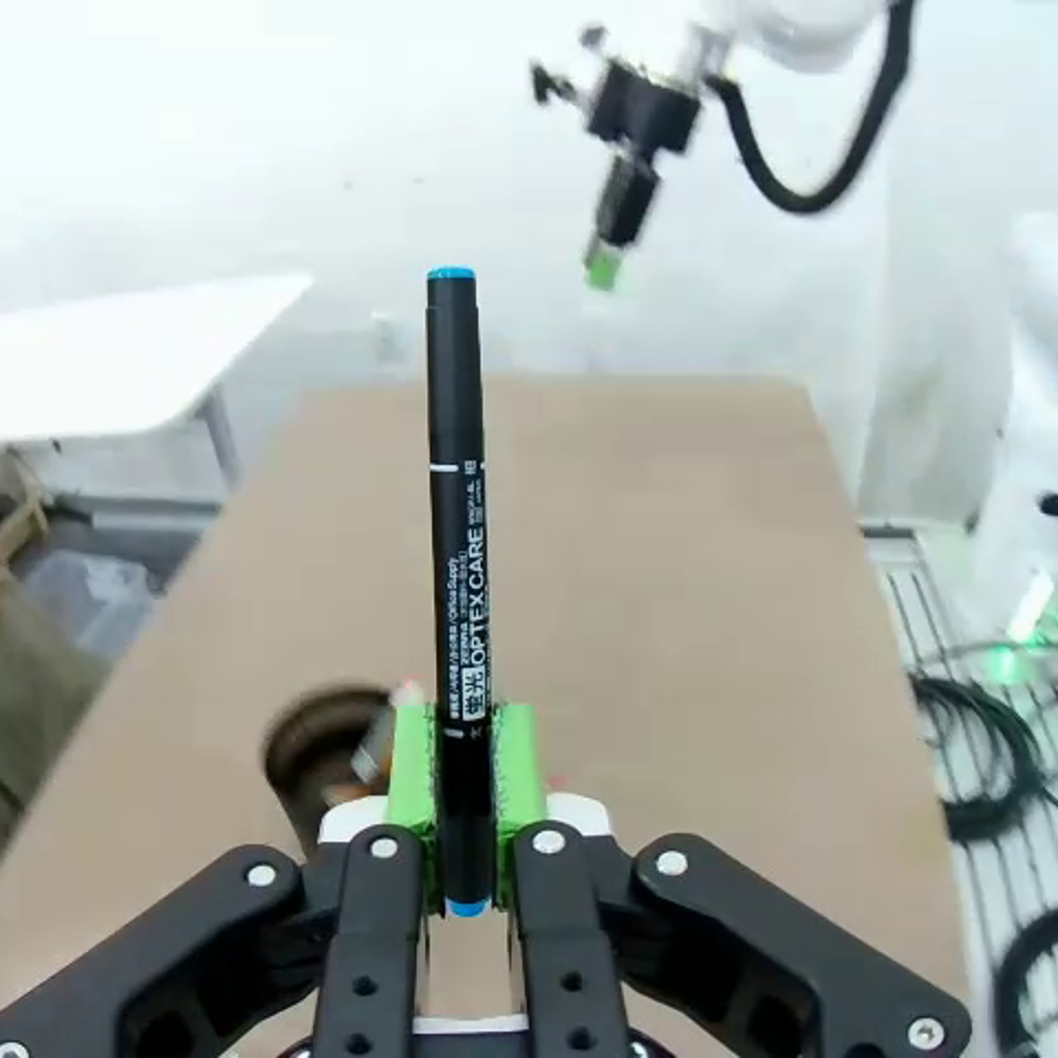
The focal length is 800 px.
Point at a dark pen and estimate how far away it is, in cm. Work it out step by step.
Location: (455, 598)
Opposite edges: (455, 269), (468, 913)
Size in pixels = sqrt((468 - 455)^2 + (913 - 269)^2) = 644 px
Actual size: about 11.4 cm
Depth = focal length * actual size / size in pixels = 800 * 11.4 / 644 = 14.2 cm
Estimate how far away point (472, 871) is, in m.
0.129
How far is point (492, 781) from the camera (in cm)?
12.9
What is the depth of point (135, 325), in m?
1.300
